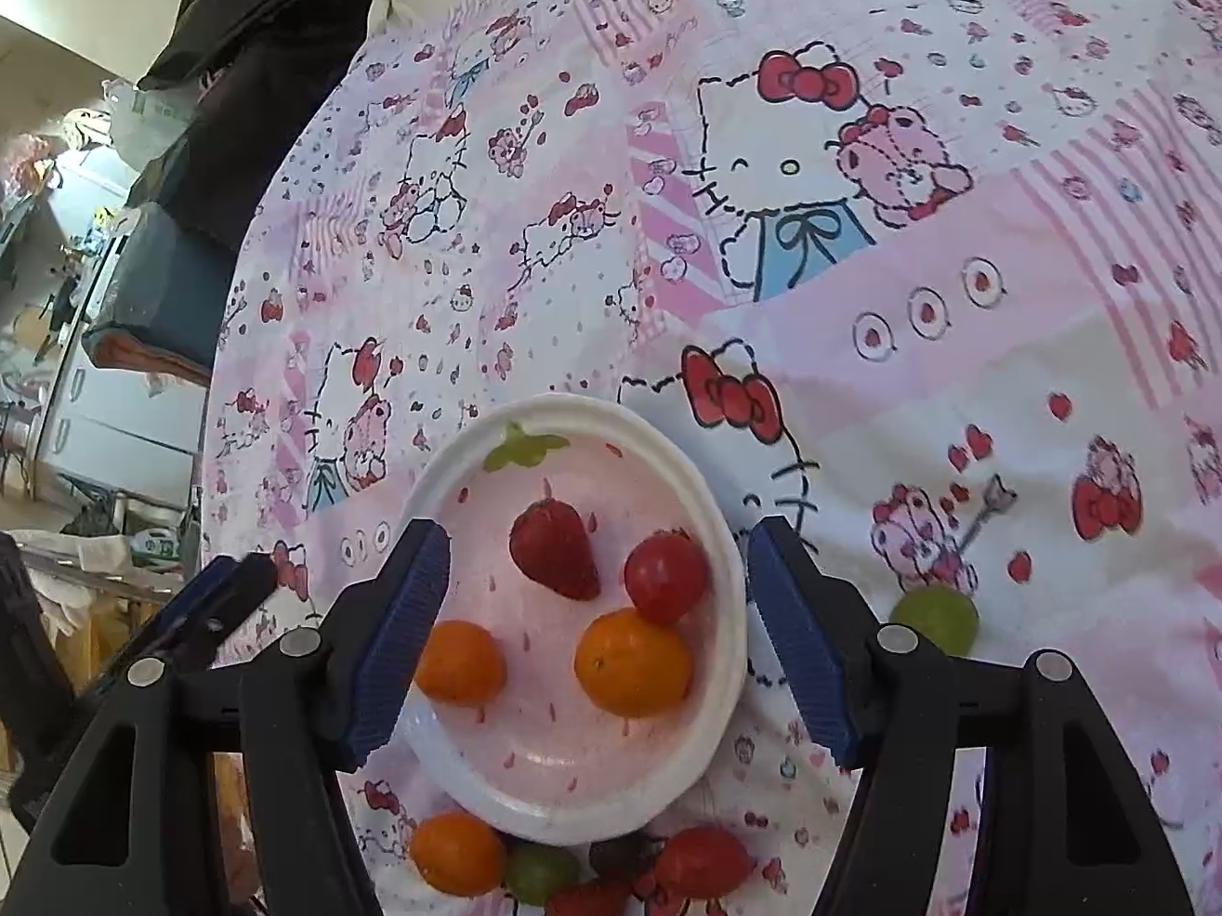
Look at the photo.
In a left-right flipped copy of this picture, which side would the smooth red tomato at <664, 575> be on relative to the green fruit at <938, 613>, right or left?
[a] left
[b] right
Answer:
[b] right
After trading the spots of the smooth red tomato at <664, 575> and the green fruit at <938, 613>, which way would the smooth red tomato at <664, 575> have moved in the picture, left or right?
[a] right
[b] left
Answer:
[a] right
